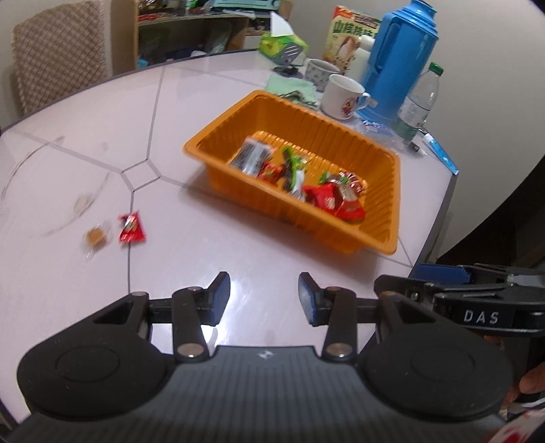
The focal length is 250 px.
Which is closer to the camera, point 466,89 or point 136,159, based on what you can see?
point 136,159

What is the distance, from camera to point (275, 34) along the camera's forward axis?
2.052ft

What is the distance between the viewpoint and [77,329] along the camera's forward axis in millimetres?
56

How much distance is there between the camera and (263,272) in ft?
0.939

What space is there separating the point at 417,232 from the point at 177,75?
61.8cm

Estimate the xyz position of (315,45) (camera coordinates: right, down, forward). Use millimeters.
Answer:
(277, -944, 1170)

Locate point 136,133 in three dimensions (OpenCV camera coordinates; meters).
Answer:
(-0.220, -0.139, 0.376)

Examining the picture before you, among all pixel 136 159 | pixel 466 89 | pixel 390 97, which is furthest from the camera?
pixel 466 89

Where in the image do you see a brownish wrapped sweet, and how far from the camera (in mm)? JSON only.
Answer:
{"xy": [96, 235], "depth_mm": 247}

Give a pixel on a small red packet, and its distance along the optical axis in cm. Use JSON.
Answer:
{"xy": [132, 229], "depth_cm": 26.1}

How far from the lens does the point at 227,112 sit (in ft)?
1.115

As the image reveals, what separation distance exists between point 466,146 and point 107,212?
1.299 metres

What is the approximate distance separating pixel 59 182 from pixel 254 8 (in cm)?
134.1

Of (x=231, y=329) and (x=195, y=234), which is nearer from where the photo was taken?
(x=231, y=329)

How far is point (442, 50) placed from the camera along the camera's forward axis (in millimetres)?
717

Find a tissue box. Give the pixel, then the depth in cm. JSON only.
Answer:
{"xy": [278, 42], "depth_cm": 63.8}

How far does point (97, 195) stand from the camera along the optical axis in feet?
0.959

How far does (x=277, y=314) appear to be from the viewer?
0.853ft

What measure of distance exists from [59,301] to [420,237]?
20.97 inches

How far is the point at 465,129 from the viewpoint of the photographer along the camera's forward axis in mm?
827
